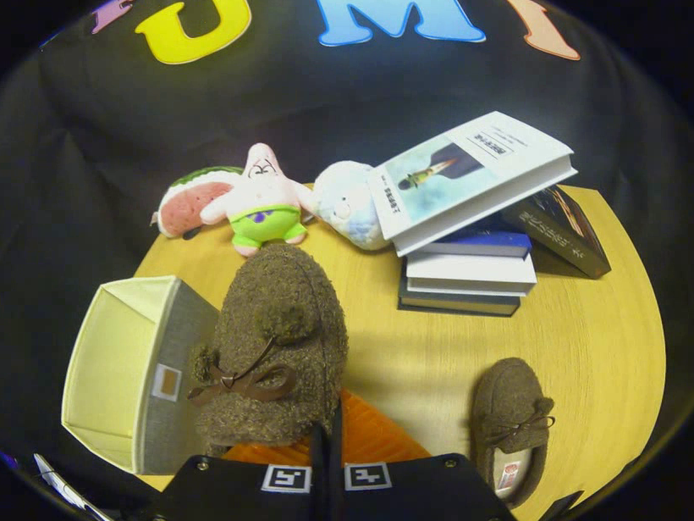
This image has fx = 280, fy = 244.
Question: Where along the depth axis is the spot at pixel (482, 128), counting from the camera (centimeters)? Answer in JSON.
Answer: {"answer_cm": 31.3}

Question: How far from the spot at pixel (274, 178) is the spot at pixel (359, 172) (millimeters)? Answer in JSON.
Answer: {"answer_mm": 159}

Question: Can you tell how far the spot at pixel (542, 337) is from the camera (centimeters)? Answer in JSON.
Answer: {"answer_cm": 30.1}

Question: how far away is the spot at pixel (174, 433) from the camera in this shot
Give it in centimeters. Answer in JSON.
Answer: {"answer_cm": 19.3}

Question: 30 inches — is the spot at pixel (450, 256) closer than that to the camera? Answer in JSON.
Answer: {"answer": true}

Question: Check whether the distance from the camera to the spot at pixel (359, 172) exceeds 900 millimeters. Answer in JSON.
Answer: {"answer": false}

